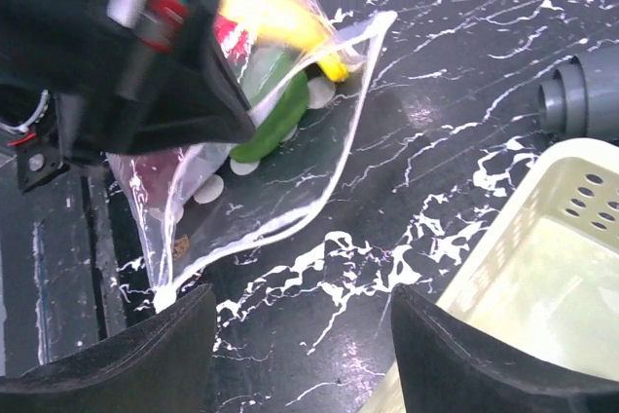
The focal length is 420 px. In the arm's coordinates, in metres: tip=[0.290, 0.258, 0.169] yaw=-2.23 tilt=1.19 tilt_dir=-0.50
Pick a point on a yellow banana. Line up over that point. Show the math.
Yellow banana: pixel (300, 29)
Where the gripper would land: (378, 323)
Gap right in the image ~ -0.025 m
Gap up in the image ~ 0.189 m
Image right, in the arm's axes = (cos(yaw), sin(yaw)) = (cos(-2.23), sin(-2.23)) = (-0.612, -0.790)
Image up, in the arm's axes = (-sin(yaw), cos(yaw)) = (0.790, -0.612)
Move = gap right * image right + gap up * image up = -0.025 * (-0.612, -0.790) + 0.189 * (0.790, -0.612) = (0.165, -0.096) m
Target = tip + move = (0.290, 0.258) + (0.165, -0.096) = (0.455, 0.162) m
Distance to move = sqrt(0.165**2 + (-0.096)**2) = 0.191 m
Lined up before the move (within 0.02 m)? 0.191 >= 0.02, so no
